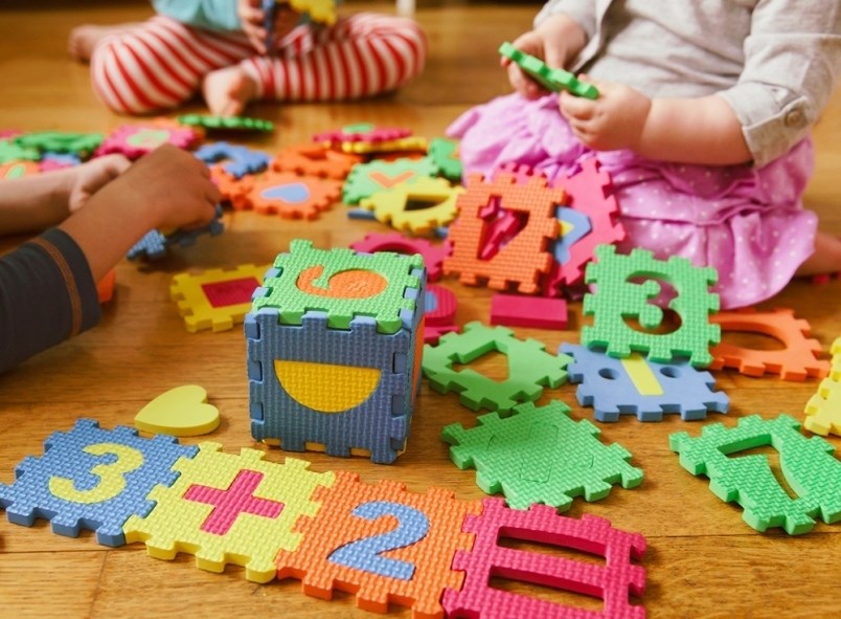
Give the depth of the yellow half-circle shape at (326, 384) relative to the camera. Tell me briefly.
=> The yellow half-circle shape at (326, 384) sits about 0.920 meters away.
Please estimate how far pixel (210, 445) lies from the yellow foam heart at (179, 413). Tell me briefly.
=> The distance is about 0.051 meters.
distance camera the foam puzzle piece at (229, 511)
Tell me briefly.
=> 0.879 meters or so.
Which is farther out, the foam puzzle cube at (337, 351) or the red and white striped pants at (276, 75)? Tell me briefly.
=> That's the red and white striped pants.
Give me the depth of the yellow foam heart at (179, 413). Tell me briefly.
=> Depth: 0.977 meters.
Between the foam puzzle piece at (229, 511) and the red and white striped pants at (276, 75), what's the distance? Tell me briefly.
=> Around 0.938 meters, point to point.
Not the pixel distance, the real one: how far is the yellow half-circle shape at (326, 384) from the foam puzzle cube at (337, 351)? Tell me briefly.
=> Around 0.030 meters, point to point.
